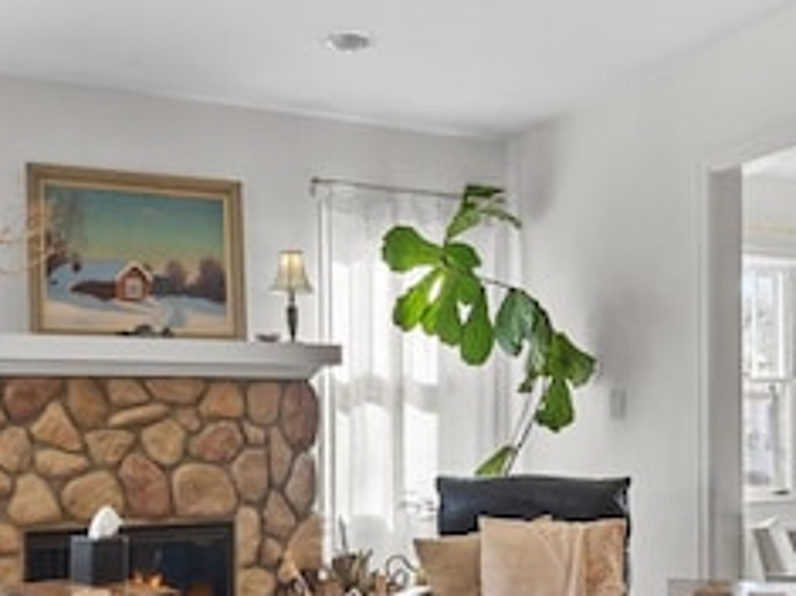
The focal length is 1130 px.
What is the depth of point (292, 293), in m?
4.676
